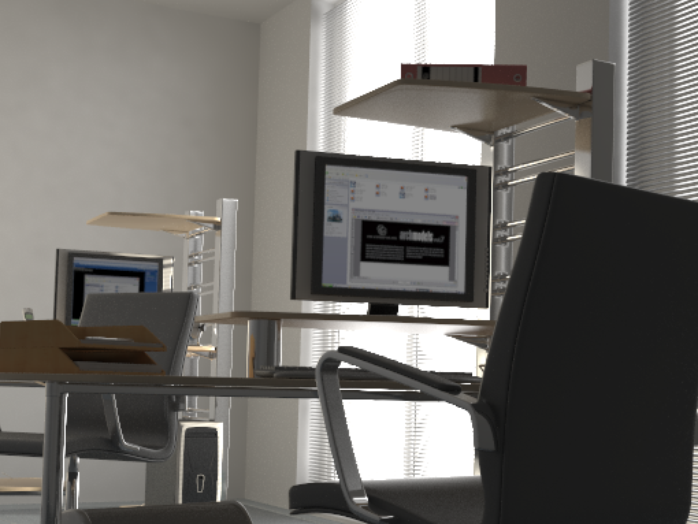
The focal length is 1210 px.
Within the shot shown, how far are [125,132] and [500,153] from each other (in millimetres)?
4276

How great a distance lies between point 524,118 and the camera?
328cm

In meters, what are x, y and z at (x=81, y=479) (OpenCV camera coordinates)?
(-1.53, 1.25, 7.07)

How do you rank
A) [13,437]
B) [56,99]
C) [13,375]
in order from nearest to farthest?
[13,375] → [13,437] → [56,99]

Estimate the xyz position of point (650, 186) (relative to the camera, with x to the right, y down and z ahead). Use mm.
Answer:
(1070, -268, 4250)

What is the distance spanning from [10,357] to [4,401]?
14.3ft

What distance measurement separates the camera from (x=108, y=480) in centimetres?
713

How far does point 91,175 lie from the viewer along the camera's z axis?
7246 millimetres

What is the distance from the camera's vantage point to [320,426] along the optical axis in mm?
6695

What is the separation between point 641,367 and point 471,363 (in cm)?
328

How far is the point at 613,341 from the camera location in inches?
76.4

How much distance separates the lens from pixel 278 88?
7.43 m

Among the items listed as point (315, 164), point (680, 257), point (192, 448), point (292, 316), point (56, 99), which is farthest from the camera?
point (56, 99)

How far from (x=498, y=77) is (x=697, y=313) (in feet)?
3.87

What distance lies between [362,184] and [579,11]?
191cm

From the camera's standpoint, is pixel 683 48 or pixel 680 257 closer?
pixel 680 257

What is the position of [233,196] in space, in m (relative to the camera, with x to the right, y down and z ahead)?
(-0.71, -0.40, 7.60)

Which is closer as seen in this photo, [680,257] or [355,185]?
[680,257]

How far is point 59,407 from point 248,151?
520 centimetres

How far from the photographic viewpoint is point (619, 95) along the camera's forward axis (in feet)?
14.5

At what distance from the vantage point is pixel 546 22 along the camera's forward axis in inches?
190

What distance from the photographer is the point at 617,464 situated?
1970 millimetres

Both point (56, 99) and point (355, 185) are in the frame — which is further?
point (56, 99)
